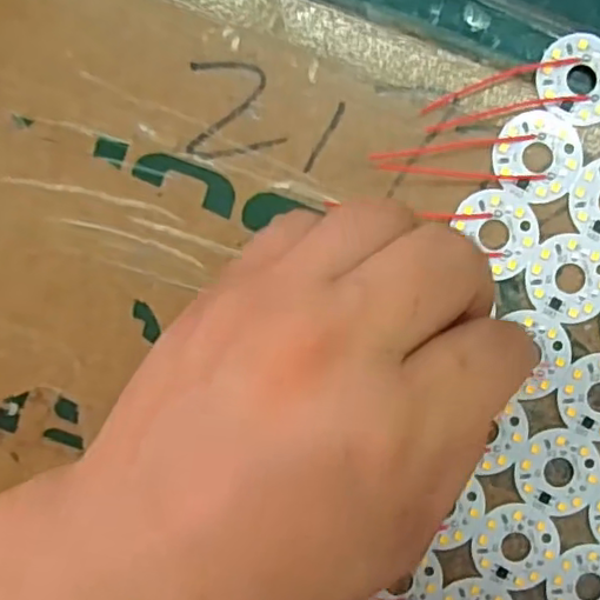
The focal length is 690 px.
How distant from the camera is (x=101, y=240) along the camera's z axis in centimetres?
25.5

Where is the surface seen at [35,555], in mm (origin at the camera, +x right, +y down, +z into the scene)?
(-56, 57, 164)

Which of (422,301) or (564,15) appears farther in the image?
(564,15)

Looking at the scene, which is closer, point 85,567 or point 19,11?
point 85,567

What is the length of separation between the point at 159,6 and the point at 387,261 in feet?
0.47

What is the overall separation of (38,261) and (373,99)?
5.00 inches

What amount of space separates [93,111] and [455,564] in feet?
0.66

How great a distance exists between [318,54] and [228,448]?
0.493 ft

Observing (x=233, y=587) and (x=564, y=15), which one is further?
(x=564, y=15)

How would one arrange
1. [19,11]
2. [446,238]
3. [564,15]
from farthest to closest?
[19,11], [564,15], [446,238]

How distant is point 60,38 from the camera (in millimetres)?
257

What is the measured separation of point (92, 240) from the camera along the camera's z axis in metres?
0.26

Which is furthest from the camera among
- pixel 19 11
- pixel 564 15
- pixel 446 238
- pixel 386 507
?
pixel 19 11

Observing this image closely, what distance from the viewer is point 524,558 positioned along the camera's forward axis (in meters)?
0.23

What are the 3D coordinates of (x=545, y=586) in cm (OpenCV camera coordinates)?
(8.8, 10.2, 22.9)

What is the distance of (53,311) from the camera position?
25.9 cm

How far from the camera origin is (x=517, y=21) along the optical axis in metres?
0.23

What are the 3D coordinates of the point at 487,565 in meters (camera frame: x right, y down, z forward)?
(0.067, 0.094, 0.232)

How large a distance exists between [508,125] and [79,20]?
0.15 meters

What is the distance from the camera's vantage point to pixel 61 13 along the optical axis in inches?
10.11

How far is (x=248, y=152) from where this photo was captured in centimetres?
24.8

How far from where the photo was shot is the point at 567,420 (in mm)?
227

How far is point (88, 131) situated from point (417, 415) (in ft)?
0.55
